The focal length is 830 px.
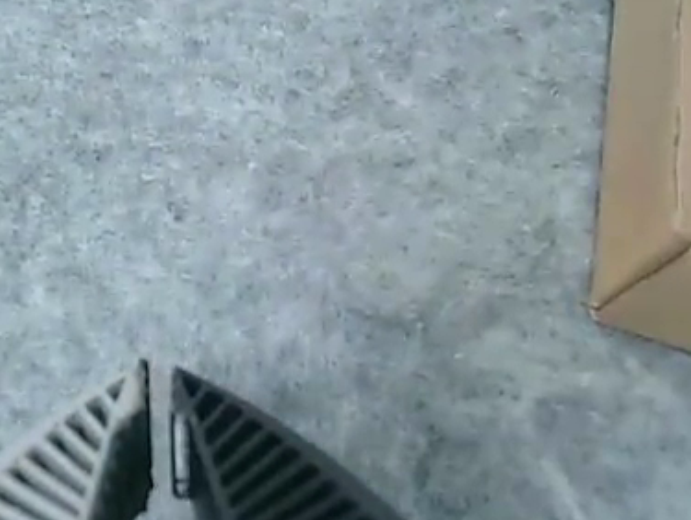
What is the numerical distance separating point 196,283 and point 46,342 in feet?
0.125

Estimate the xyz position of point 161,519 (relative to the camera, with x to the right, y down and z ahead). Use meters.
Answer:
(-0.039, 0.055, 0.173)

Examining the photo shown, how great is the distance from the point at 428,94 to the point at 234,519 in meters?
0.170

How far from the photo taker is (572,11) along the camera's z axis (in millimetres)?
271

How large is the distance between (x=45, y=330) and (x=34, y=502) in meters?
0.102

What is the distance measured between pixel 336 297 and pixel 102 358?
0.195 feet

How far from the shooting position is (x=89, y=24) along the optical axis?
229 mm

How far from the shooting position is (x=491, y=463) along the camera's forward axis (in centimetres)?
20.0

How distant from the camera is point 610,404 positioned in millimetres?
213

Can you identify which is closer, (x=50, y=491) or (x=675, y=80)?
(x=50, y=491)

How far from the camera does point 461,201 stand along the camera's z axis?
0.229m

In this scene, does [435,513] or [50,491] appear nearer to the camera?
[50,491]

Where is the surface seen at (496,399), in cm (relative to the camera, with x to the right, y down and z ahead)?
(3.6, 3.4, 20.7)

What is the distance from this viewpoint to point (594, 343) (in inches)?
8.63

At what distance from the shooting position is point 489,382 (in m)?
0.208

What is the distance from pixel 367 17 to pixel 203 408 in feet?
0.536

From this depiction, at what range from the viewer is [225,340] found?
0.196 meters

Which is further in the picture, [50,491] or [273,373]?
[273,373]

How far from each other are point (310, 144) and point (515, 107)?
6.3cm

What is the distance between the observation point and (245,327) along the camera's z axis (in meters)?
0.199

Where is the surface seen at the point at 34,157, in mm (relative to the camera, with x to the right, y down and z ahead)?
(-80, -26, 207)
